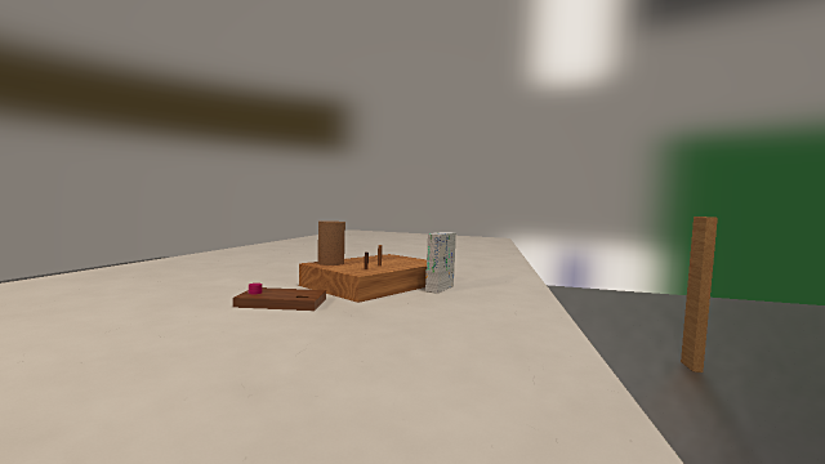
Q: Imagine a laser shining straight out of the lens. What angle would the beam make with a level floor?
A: 4 deg
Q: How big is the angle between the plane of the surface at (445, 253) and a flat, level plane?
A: 90 deg
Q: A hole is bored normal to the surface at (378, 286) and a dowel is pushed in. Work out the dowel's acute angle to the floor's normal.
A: 90 deg
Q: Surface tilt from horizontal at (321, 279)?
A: 90 deg
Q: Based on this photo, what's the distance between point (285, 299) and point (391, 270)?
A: 12.7 cm
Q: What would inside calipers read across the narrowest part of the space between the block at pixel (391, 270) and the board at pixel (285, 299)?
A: 1.6 cm
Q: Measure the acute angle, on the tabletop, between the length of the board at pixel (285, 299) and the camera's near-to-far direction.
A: 89 deg
